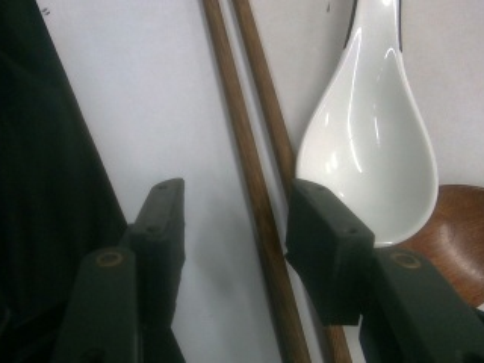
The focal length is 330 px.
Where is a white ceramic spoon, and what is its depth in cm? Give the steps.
Pixel: (366, 155)
Edges: (302, 139), (417, 112)
Apparent size = √((417 - 302)² + (139 - 112)²) = 118 px
Real size ≈ 3.8 cm
Distance from the camera = focal length × real size / apparent size = 330 × 3.8 / 118 = 10.6 cm
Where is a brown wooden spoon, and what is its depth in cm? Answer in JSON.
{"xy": [471, 239], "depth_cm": 10.3}
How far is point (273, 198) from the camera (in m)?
0.121
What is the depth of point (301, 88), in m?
0.124
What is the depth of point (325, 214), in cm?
7.5
